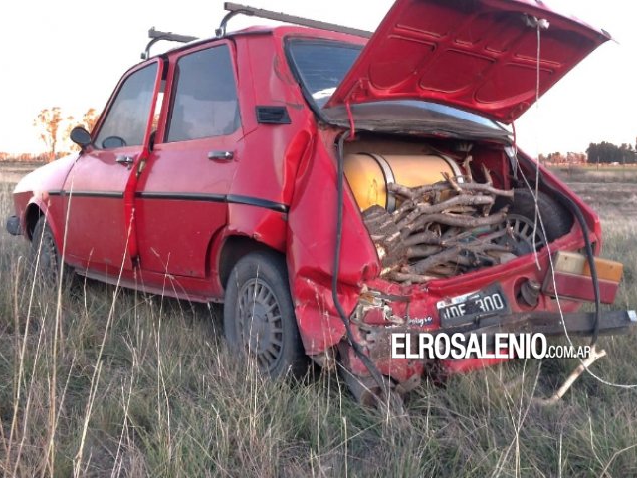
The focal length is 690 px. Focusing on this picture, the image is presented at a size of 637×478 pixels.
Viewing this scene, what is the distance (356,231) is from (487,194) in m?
1.39

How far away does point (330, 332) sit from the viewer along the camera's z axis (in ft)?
10.2

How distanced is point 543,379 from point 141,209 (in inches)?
103

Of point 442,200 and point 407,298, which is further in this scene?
point 442,200

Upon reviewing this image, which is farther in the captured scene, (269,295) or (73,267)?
(73,267)

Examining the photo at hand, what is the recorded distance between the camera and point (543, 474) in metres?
2.49

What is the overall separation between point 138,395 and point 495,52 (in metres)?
2.47

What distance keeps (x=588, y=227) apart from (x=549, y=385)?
0.88 m

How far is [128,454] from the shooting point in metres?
2.69

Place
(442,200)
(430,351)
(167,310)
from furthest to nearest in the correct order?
(167,310), (442,200), (430,351)

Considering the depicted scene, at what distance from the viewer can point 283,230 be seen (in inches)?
133

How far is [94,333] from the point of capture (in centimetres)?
429

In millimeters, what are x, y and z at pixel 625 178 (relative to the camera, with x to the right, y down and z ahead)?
(15516, -3043, 34873)

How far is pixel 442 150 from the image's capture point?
4346 mm

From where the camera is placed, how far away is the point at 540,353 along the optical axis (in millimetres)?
3455

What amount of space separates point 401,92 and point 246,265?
4.00 feet

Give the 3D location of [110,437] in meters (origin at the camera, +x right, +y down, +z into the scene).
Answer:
(-0.84, 0.81, 2.81)

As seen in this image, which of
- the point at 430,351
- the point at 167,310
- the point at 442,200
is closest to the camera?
the point at 430,351

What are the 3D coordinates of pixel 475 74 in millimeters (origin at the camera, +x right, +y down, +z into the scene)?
(849, -892, 3740)

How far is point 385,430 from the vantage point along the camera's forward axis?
9.35 feet

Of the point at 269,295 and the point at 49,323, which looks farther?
the point at 49,323

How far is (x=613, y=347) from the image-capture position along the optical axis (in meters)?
3.93

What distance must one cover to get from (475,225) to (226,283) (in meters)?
1.46
